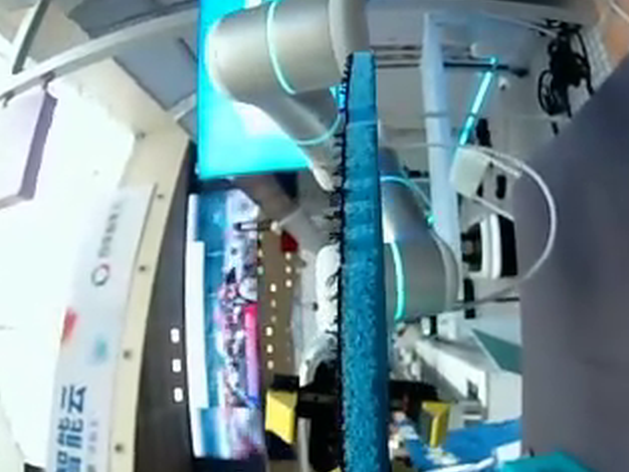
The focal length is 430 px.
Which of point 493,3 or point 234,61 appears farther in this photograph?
point 493,3

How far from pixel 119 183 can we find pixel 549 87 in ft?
17.71

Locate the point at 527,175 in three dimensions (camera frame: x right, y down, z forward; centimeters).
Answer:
(50.9, -16.2, 93.8)

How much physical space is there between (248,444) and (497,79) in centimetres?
594.1

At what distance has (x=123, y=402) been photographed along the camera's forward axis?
199.05 inches

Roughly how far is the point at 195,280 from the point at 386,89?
3906 millimetres

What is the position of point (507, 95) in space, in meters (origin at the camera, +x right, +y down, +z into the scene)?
(1.620, -1.286, 3.307)

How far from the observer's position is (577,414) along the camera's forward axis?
2.033 ft

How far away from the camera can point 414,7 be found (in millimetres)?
1827

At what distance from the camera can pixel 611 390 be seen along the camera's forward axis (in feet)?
1.67

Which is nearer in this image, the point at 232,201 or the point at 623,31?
the point at 623,31

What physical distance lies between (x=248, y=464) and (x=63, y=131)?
17.737ft

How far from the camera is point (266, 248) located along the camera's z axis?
6723mm

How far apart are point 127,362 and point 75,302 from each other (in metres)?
1.19

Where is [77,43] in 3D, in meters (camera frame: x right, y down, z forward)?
(-1.901, -1.578, 2.745)

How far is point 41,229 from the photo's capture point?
4.86 m

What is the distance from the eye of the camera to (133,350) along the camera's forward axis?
520.9 cm

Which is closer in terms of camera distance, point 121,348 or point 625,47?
point 625,47

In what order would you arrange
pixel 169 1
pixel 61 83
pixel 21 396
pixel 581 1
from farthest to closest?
pixel 21 396
pixel 61 83
pixel 169 1
pixel 581 1

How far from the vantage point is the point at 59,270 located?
512.0 cm

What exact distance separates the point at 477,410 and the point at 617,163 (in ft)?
8.21

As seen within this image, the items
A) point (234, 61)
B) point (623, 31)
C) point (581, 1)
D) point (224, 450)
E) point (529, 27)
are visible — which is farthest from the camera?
point (224, 450)

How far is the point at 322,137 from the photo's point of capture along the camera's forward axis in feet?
1.94
